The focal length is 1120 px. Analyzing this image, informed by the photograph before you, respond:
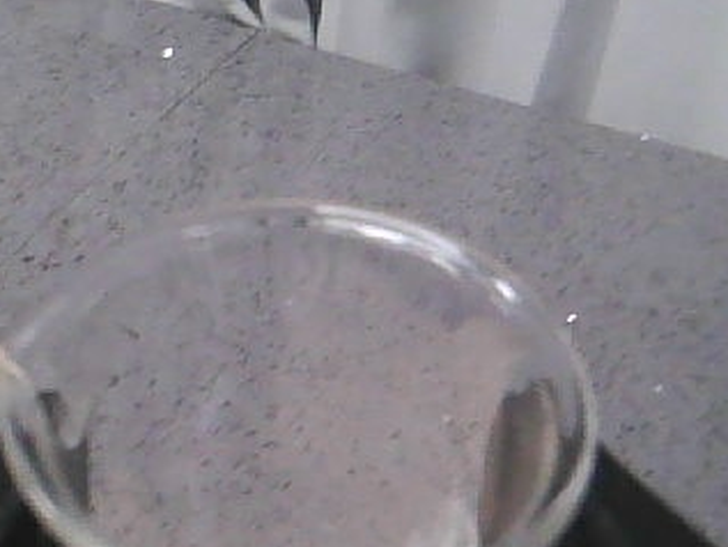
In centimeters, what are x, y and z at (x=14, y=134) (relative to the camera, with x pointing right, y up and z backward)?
(-13.5, 5.3, -42.5)

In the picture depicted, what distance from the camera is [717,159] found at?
0.493m

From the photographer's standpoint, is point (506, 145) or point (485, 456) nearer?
point (485, 456)

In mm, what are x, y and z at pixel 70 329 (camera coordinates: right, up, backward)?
(-27, -5, -103)

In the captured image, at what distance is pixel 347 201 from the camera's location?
425 millimetres

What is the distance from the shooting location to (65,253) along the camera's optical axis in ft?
1.219

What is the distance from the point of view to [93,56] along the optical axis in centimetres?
48.7

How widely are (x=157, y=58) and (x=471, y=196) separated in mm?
159

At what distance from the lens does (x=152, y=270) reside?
107 mm

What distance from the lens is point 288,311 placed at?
0.116 meters

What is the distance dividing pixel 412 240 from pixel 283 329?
0.055 feet

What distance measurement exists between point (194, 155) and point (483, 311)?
33.7 centimetres

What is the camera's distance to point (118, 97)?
46.0 cm

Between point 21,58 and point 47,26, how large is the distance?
0.034m

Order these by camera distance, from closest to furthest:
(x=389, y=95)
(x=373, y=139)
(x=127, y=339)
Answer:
(x=127, y=339)
(x=373, y=139)
(x=389, y=95)

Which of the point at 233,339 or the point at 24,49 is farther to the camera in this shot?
the point at 24,49

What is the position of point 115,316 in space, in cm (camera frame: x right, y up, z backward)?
(-2.4, -0.4, -10.6)

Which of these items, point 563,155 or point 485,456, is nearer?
point 485,456

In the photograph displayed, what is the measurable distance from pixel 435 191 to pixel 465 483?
1.073 feet

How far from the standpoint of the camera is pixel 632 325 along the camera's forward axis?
389 millimetres

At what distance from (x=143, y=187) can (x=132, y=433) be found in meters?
0.306

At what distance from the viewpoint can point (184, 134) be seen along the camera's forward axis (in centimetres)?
44.5

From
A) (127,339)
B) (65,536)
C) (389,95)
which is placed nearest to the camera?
(65,536)
